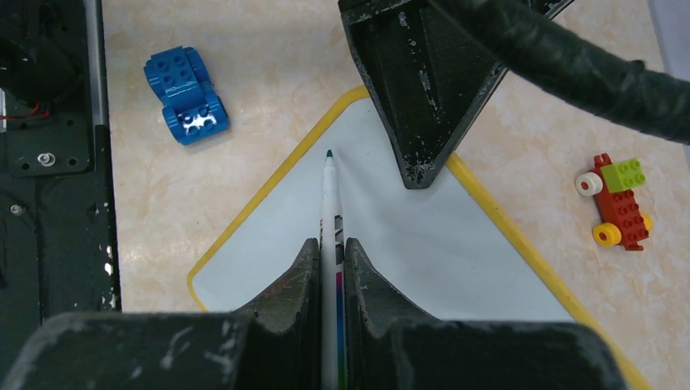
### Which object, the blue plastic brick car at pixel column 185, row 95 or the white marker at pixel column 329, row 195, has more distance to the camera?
The blue plastic brick car is the more distant one.

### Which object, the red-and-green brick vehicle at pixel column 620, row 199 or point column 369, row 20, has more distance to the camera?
The red-and-green brick vehicle at pixel column 620, row 199 is the more distant one.

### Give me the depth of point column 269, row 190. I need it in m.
Looks like 0.229 metres.

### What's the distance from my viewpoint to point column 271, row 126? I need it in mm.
Depth: 386 millimetres.

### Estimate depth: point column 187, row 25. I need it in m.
I'd estimate 0.386 metres.

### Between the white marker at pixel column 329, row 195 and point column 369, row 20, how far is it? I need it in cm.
7.1 centimetres

